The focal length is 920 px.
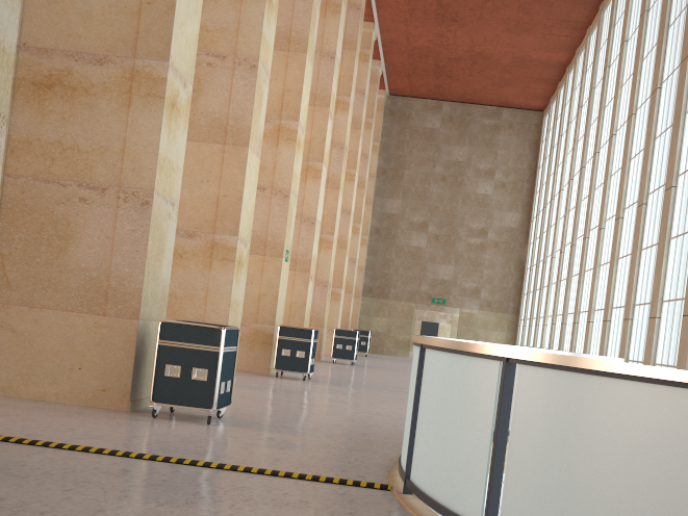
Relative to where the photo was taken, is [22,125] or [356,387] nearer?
[22,125]

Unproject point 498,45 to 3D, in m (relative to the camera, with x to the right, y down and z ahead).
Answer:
(8.16, -11.19, 49.47)

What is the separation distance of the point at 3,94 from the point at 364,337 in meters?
43.9

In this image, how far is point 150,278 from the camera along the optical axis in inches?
597

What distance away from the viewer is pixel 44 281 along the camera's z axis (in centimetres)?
1501

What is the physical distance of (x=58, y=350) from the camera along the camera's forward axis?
48.8 ft

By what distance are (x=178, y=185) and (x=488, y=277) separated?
154 ft

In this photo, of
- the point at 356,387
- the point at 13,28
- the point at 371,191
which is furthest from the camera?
the point at 371,191

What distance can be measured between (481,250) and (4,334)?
4882 cm

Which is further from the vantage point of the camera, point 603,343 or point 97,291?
point 603,343

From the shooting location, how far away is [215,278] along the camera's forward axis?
2145 cm

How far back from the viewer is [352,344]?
3982 centimetres

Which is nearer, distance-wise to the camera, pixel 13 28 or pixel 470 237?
pixel 13 28

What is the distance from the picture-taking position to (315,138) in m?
35.0

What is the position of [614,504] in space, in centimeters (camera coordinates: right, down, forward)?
(194, 176, 640)

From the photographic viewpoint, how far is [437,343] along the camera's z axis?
9139 mm

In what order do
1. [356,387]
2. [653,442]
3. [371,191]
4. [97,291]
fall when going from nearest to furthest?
[653,442]
[97,291]
[356,387]
[371,191]

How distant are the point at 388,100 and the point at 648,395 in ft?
189

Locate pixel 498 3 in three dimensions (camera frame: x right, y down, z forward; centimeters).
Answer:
(716, -1173, 4354)

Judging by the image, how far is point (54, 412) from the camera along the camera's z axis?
44.6 feet

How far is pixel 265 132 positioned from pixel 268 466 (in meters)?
18.7

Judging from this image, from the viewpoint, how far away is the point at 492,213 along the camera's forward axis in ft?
202

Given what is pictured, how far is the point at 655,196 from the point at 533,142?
117ft
